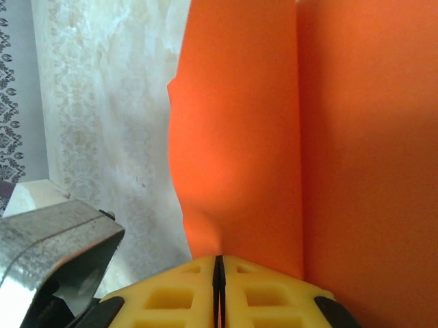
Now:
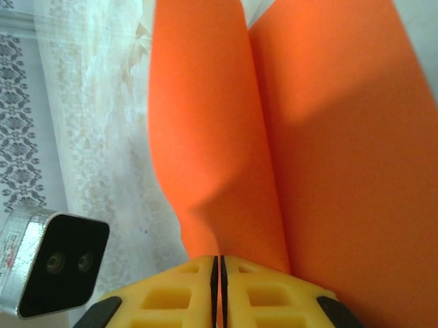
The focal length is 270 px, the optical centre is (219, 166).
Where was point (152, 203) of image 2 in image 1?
[160, 164]
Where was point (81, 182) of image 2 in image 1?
[62, 77]
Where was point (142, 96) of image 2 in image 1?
[180, 30]
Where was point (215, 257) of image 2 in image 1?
on the gripper
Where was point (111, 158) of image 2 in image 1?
[112, 77]
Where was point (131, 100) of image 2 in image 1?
[160, 23]
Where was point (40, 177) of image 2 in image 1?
[8, 46]
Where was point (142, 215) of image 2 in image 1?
[141, 166]
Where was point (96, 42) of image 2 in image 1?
out of view
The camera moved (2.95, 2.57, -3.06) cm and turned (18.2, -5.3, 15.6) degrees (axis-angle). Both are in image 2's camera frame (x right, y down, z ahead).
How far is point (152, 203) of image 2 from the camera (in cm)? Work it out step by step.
Match in image 1: (160, 164)
Lens distortion: small
Corrected for the turn = (160, 164) rotated by (-18.2, 5.3, -15.6) degrees = (197, 264)
Disparity in y = 264 - 203 = 61 px
Pixels from centre = 264 - 166 = 98 px
Depth = (focal length * move down - pixels from centre * move ahead) / disparity = (270 * 2.57 - 98 * (-3.06)) / 61 = (693.9 - (-299.88)) / 61 = 993.78 / 61 = 16.3 cm
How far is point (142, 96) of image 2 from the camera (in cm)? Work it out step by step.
Match in image 1: (180, 30)
Lens distortion: small
Corrected for the turn = (180, 30) rotated by (-18.2, 5.3, -15.6) degrees = (187, 136)
Disparity in x = 187 - 142 = 45 px
Pixels from centre = 187 - 219 = -32 px
Depth = (focal length * move right - pixels from centre * move ahead) / disparity = (270 * 2.95 - (-32) * (-3.06)) / 45 = (796.5 - 97.92) / 45 = 698.58 / 45 = 15.5 cm
